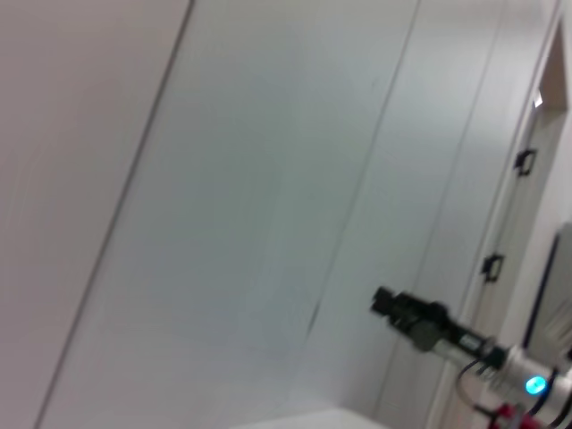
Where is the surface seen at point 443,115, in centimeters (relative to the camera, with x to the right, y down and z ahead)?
(24.3, -15.1, 81.5)

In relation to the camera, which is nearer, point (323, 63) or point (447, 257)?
point (323, 63)

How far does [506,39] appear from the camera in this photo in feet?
3.18

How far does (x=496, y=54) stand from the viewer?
0.94 m

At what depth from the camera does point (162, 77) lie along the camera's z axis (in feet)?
1.25

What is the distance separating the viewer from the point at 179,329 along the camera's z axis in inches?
18.30

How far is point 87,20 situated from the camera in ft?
1.08

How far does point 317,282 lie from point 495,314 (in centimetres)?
99.5

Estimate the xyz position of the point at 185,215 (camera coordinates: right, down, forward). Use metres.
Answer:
(-0.075, -0.001, 0.435)

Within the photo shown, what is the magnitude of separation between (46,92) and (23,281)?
120mm

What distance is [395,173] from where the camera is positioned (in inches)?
28.47

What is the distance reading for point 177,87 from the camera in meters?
0.39

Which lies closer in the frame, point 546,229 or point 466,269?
point 466,269

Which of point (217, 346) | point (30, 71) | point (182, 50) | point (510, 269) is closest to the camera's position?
point (30, 71)

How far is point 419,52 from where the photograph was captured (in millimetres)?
694

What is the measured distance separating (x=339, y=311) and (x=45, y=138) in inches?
17.46

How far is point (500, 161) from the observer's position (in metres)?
1.11

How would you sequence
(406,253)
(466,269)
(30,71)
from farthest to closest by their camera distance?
(466,269), (406,253), (30,71)

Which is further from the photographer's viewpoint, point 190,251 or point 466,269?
point 466,269

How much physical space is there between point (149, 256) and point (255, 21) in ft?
0.67

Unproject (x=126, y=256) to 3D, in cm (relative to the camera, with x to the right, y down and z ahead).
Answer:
(-11.2, 2.9, 40.0)

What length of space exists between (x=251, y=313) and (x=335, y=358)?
0.21 m

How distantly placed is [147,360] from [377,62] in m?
0.40
